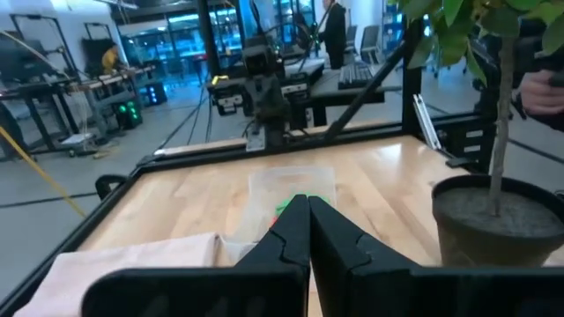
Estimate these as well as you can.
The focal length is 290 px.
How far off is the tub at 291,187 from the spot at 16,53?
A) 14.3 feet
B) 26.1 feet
A) 14.3 feet
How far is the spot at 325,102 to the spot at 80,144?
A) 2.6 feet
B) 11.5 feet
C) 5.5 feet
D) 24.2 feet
B) 11.5 feet
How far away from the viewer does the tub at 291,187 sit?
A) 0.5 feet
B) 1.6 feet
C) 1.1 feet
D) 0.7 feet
B) 1.6 feet
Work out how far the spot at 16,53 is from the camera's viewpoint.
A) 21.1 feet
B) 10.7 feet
B) 10.7 feet
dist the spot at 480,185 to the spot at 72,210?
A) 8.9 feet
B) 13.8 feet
A) 8.9 feet
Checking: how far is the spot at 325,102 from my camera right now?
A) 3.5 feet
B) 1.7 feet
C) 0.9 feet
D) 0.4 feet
A) 3.5 feet
